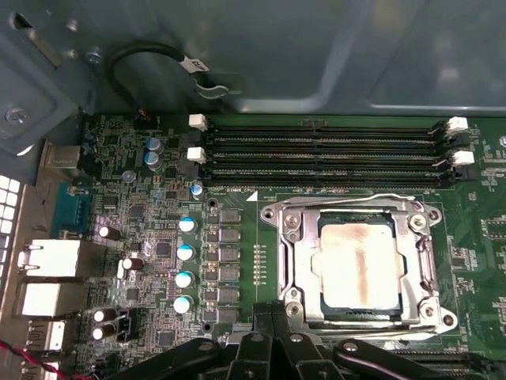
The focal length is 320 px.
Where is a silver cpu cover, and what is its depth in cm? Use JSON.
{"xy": [357, 271], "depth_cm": 16.2}
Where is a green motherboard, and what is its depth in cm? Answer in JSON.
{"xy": [146, 207], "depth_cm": 17.9}
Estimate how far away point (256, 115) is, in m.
0.19
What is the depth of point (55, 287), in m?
0.14
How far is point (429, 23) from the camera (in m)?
0.13
